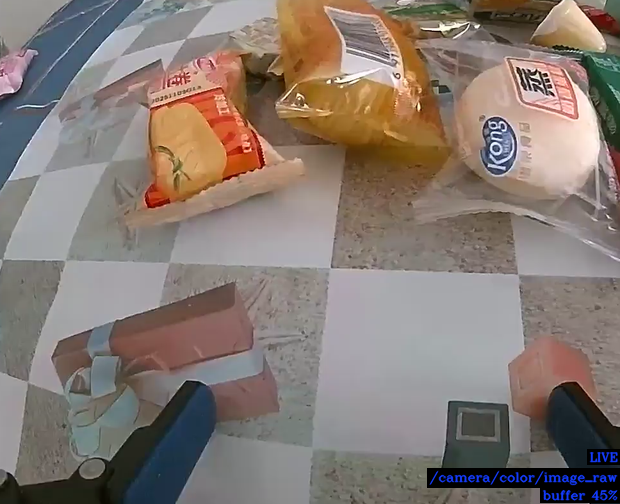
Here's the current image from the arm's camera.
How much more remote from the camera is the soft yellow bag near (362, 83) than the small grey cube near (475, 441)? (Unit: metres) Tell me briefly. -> That's about 0.022 m.
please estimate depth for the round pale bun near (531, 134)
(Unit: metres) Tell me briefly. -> Close to 0.098 m.
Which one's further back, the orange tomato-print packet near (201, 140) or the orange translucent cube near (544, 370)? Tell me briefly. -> I think the orange tomato-print packet.
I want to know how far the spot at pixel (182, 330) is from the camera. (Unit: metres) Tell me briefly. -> It's about 0.128 m away.
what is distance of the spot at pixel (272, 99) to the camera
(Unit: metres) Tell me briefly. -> Close to 0.182 m.
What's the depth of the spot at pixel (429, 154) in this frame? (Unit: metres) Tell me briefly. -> Maybe 0.137 m.
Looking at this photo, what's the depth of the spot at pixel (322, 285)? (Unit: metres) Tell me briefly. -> Somewhere near 0.127 m.
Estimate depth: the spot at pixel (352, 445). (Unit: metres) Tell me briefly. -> 0.100 m from the camera.
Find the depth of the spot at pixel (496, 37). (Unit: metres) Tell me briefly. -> Depth: 0.187 m.
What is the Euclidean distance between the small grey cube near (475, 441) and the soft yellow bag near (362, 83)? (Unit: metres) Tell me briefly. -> Around 0.112 m, point to point.
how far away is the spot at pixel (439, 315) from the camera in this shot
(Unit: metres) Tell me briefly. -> Depth: 0.114 m.
